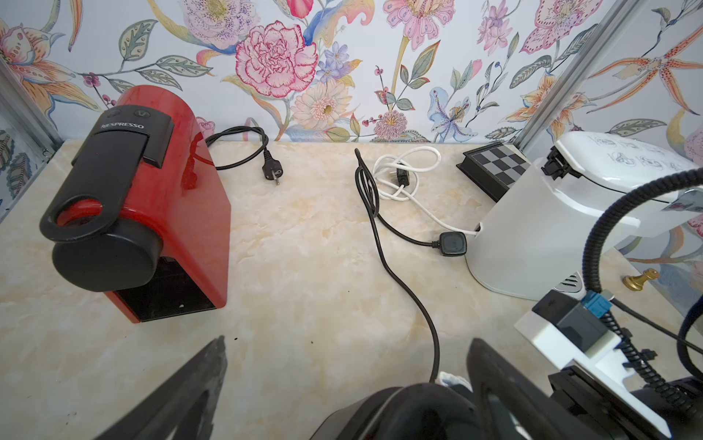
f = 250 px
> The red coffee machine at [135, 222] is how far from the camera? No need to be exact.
Approximately 191 mm
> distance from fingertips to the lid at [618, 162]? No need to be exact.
Approximately 366 mm
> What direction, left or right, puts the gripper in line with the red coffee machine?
Left
